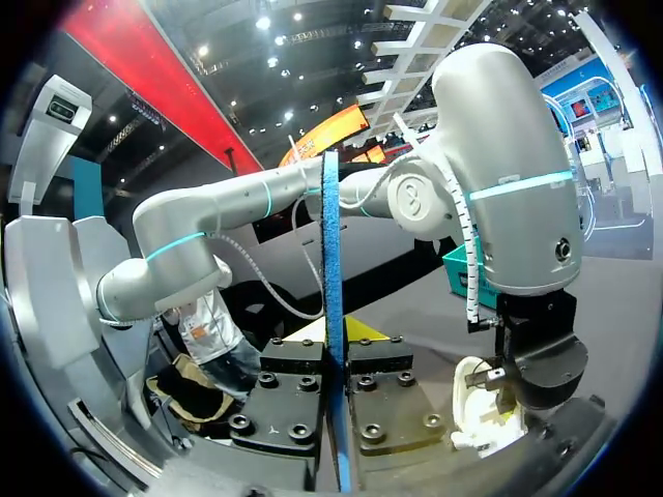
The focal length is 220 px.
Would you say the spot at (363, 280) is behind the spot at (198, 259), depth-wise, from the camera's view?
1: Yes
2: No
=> 1: Yes
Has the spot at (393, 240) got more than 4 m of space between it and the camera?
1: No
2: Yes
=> 1: No
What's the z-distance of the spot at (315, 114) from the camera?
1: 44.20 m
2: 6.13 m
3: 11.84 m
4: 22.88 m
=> 2: 6.13 m
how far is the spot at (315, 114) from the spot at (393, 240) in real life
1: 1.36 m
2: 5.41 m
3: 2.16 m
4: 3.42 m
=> 2: 5.41 m
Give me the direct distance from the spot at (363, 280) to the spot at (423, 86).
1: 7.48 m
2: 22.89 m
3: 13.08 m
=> 1: 7.48 m
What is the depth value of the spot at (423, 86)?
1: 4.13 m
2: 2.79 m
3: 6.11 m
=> 3: 6.11 m
